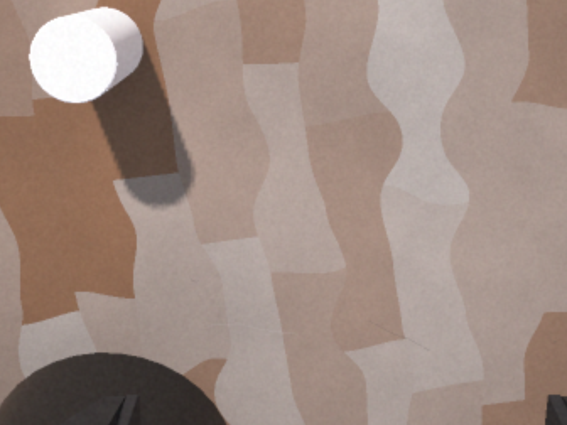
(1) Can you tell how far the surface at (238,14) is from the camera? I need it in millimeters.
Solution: Around 242mm
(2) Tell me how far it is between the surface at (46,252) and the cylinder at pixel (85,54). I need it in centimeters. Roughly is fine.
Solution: Around 9cm
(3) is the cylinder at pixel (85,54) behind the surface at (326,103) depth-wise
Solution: No
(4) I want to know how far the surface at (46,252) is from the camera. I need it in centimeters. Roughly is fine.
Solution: Around 27cm
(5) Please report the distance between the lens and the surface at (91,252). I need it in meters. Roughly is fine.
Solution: Around 0.27m
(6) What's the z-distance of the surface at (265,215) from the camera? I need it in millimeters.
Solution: Around 264mm
